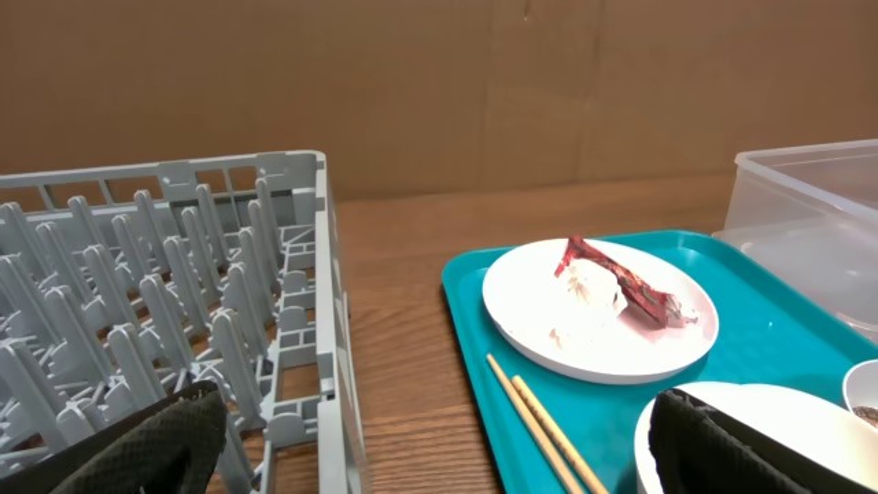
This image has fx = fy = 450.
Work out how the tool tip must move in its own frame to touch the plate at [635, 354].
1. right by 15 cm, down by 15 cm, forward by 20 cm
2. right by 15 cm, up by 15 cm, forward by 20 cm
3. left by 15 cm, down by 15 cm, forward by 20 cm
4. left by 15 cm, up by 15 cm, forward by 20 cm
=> 1.
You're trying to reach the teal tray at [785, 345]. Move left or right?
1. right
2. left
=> 1.
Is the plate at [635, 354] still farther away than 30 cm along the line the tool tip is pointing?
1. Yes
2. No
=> 2.
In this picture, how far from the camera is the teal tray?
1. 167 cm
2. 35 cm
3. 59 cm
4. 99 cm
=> 2.
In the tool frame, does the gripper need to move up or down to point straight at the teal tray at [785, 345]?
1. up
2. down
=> 2.
